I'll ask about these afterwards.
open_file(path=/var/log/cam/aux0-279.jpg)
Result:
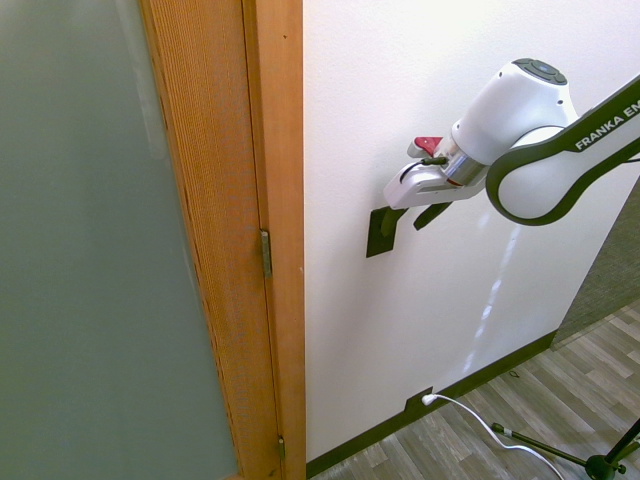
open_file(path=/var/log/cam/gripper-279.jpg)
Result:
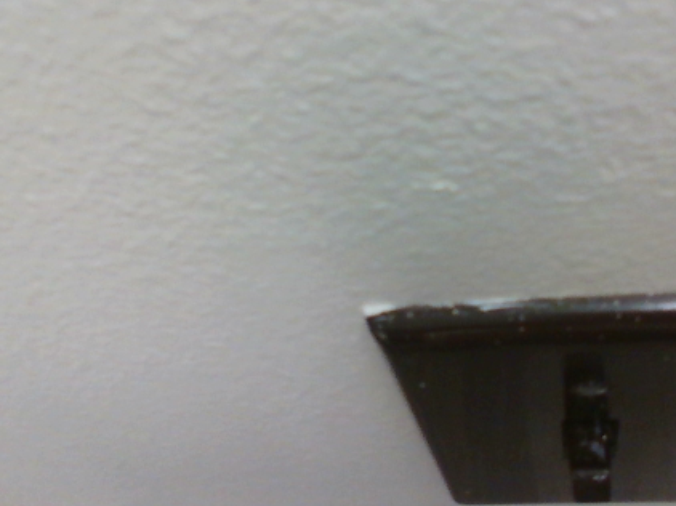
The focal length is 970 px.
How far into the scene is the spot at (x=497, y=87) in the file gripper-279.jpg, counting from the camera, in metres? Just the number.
0.100
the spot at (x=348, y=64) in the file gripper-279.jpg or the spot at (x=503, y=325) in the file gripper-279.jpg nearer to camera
spot at (x=348, y=64) in the file gripper-279.jpg
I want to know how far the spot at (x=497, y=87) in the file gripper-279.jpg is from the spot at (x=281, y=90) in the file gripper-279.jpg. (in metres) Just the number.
0.023
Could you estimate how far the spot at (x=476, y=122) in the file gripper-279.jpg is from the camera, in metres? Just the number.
0.105
